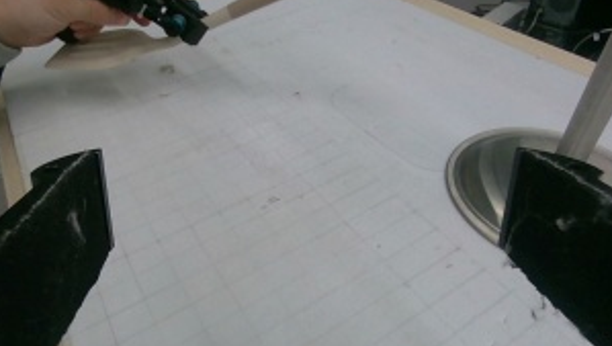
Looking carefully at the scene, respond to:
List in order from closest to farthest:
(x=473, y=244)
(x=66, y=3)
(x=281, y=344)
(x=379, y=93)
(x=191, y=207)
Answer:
(x=281, y=344)
(x=473, y=244)
(x=191, y=207)
(x=66, y=3)
(x=379, y=93)

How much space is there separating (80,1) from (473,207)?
354mm

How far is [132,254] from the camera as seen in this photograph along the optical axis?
0.296 m

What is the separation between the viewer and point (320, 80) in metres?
0.461

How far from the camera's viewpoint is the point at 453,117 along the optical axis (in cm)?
41.3

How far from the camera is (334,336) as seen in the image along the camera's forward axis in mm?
258

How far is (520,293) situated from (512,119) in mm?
182

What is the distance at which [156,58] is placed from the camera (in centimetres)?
50.5

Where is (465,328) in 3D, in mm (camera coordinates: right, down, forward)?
(88, 86, 263)

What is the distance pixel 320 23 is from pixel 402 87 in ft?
0.570

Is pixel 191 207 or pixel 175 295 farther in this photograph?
pixel 191 207

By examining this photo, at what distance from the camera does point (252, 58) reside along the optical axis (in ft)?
1.645

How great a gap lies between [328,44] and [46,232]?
1.610ft

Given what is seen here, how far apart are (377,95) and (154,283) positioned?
0.274 m

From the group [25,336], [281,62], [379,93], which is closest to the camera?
[25,336]

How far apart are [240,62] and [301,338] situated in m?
0.330

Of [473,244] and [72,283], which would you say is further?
[473,244]

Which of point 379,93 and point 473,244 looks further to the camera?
point 379,93

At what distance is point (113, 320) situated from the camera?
0.260 meters

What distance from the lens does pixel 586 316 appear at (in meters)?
0.078

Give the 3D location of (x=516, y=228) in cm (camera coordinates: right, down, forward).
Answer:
(4.0, 1.0, 9.1)

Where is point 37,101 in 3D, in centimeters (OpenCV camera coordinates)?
(-28.4, -7.6, 44.0)

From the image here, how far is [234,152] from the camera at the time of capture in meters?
0.376
